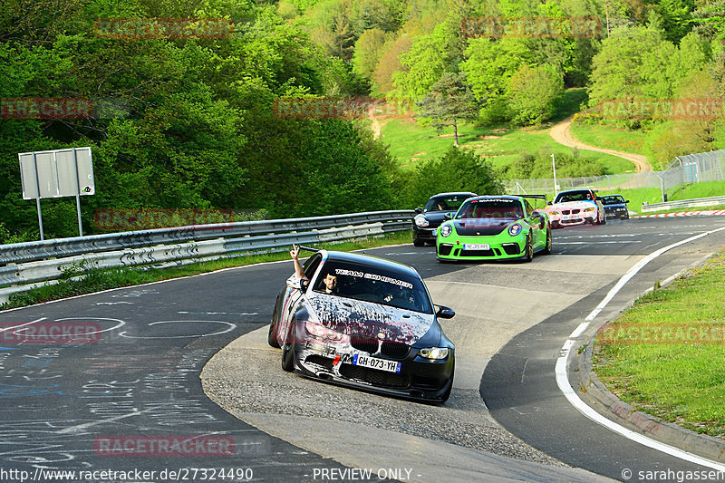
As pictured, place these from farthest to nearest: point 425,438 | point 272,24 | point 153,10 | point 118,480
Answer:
point 272,24 > point 153,10 > point 425,438 > point 118,480

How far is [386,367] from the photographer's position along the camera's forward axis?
9.01m

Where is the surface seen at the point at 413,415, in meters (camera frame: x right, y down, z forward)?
(0.49, 1.68, 8.44)

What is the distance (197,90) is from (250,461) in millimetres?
35442

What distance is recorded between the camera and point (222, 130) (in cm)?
3997

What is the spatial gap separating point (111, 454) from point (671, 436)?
4712 millimetres

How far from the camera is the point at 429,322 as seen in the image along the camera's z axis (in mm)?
9734

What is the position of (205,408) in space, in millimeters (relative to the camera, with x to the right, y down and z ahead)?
(-1403, 1488, 7816)

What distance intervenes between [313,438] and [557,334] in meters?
7.92

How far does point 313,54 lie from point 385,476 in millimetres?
63811

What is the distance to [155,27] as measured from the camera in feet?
130

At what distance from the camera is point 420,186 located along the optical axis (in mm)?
48531

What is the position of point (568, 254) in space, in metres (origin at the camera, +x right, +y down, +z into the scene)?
(5.55, 0.34, 23.56)

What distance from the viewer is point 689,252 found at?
74.7ft

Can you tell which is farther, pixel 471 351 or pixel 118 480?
pixel 471 351

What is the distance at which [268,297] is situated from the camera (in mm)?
16391

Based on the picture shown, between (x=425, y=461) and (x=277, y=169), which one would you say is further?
(x=277, y=169)

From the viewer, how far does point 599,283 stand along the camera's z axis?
18.9 metres

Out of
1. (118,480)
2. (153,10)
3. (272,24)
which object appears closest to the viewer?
(118,480)

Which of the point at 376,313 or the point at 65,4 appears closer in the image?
the point at 376,313

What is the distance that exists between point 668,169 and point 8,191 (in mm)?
59213

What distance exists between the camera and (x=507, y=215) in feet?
70.6

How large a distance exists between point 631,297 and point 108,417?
39.1 ft
